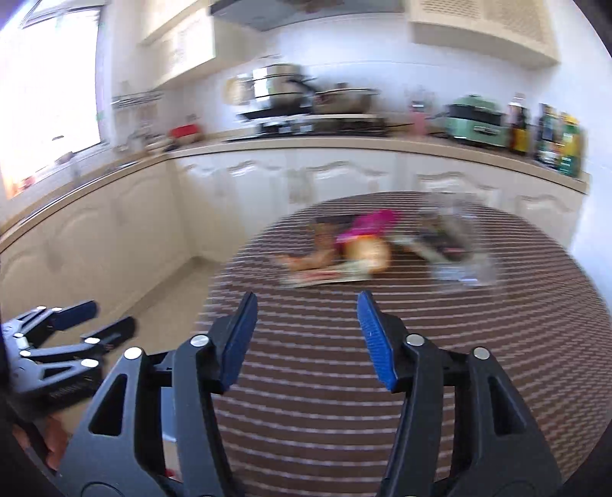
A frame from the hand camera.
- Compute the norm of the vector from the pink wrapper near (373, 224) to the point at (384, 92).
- 113.2 cm
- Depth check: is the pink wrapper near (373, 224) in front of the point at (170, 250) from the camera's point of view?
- yep
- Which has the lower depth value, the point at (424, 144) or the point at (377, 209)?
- the point at (377, 209)
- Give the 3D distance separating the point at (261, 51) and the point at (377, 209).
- 146.6 cm
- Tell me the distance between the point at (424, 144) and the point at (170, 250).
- 140.0 cm
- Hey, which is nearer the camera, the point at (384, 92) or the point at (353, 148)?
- the point at (353, 148)
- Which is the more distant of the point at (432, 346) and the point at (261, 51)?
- the point at (261, 51)
